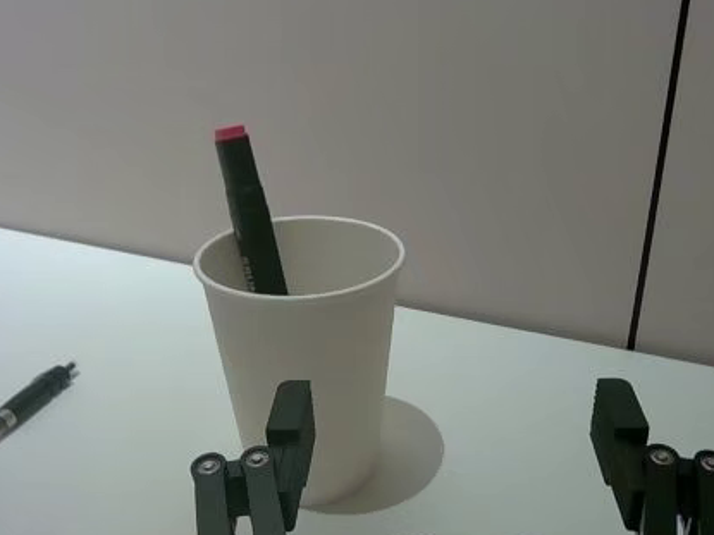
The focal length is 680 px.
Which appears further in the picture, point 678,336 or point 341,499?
point 678,336

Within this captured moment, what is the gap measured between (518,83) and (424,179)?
89 millimetres

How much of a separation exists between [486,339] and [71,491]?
254mm

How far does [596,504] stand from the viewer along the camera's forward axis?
30.2 cm

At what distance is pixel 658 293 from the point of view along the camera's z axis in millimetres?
406

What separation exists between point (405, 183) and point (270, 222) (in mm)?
162

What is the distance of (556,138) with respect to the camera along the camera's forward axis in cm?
39.5

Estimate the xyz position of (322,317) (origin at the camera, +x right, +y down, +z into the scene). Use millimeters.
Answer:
(-13, 19, 256)

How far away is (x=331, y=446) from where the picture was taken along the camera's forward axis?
0.29 metres

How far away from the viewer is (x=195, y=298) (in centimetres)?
50.3

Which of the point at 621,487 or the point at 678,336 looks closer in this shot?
the point at 621,487

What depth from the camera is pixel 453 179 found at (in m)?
0.43

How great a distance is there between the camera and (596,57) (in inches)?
14.47

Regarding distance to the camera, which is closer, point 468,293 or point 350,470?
point 350,470

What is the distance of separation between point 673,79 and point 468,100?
0.386ft

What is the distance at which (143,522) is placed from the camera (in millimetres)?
304

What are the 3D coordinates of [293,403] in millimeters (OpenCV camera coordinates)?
(-15, 33, 165)

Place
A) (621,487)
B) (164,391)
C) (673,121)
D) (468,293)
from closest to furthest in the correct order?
(621,487)
(673,121)
(164,391)
(468,293)

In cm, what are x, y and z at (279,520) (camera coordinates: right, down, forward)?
(-1.6, 5.2, 14.1)

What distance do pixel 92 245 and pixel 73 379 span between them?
217 millimetres

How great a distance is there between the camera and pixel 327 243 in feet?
1.06

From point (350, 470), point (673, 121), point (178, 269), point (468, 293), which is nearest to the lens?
point (350, 470)

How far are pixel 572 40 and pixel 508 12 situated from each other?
0.130ft
